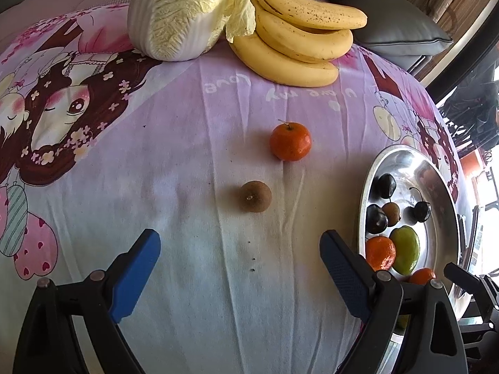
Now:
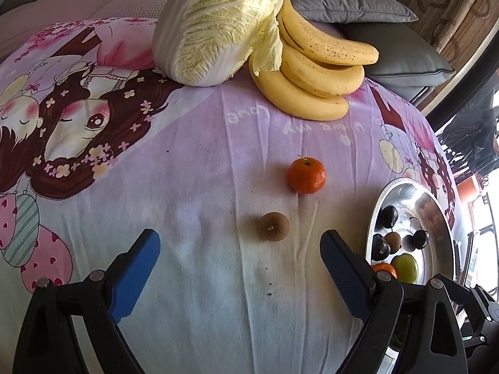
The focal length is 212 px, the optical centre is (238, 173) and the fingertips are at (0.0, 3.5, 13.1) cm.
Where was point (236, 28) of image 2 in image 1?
out of view
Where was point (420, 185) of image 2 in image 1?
[419, 153]
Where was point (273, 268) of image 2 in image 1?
[256, 241]
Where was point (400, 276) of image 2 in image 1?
[399, 252]
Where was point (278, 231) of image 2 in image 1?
[257, 201]
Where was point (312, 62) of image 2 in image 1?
[293, 26]
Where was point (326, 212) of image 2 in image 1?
[314, 180]
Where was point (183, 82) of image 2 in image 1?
[160, 58]
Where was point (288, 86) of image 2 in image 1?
[269, 52]
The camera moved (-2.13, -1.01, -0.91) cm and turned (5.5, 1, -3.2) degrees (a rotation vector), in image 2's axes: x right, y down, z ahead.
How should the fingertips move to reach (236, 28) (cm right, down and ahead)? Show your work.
Match in image 1: out of view, so can't triangulate
Depth by eye ~ 14.9 cm
Right of the camera ~ -0.2 cm
Down from the camera ~ -12.3 cm
Offset = (right, down, depth) - fingertips = (-0.2, -12.3, 14.9) - (0.0, 3.5, 13.1) = (-0.2, -15.8, 1.8) cm
Between the fingers? no
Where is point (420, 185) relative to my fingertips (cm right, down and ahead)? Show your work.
Match in image 1: (419, 153)
Lens distortion: too large to triangulate
Depth by eye ~ 21.5 cm
Right of the camera ~ 25.3 cm
Down from the camera ~ 1.6 cm
Offset = (right, down, depth) - fingertips = (25.3, 1.6, 21.5) - (0.0, 3.5, 13.1) = (25.3, -1.9, 8.4) cm
Between the fingers? no
